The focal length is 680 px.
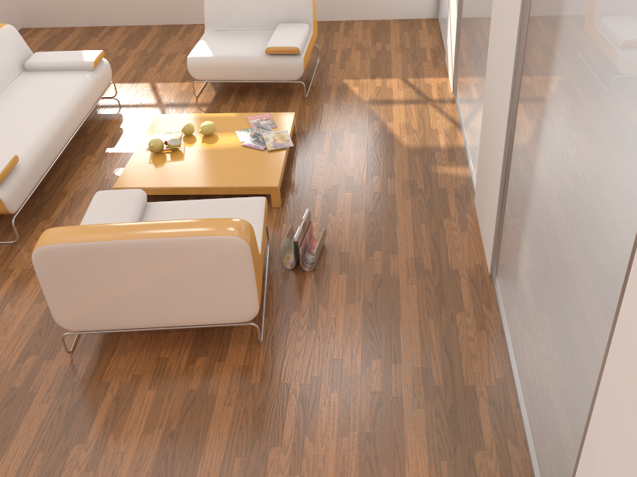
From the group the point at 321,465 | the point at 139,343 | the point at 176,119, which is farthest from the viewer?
the point at 176,119

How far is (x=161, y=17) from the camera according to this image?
6.98m

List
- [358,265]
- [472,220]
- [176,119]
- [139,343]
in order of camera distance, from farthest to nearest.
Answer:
[176,119] → [472,220] → [358,265] → [139,343]

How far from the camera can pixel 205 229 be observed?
2.82 m

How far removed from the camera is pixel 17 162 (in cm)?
398

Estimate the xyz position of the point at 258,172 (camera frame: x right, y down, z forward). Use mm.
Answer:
(-364, -405, 4184)

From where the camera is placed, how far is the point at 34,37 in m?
6.90

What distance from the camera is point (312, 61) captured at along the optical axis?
6012mm

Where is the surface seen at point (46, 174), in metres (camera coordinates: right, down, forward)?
(-1.82, -0.43, 4.61)

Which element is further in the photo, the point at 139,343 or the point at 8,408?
the point at 139,343

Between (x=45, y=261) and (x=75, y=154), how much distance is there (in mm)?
2169

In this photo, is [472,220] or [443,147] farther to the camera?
[443,147]

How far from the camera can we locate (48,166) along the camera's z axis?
4.34m

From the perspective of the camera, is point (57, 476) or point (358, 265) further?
point (358, 265)

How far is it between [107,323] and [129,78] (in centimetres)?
342

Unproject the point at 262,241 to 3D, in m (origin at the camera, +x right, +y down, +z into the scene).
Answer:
(-0.27, 0.01, 3.29)

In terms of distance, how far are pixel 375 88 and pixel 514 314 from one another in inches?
118

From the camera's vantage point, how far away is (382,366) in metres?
3.04

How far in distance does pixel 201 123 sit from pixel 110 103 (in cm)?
115

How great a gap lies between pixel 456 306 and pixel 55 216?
2468 millimetres

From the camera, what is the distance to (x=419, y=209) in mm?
4026

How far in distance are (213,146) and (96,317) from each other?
1.76 metres

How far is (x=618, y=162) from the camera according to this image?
1645 millimetres
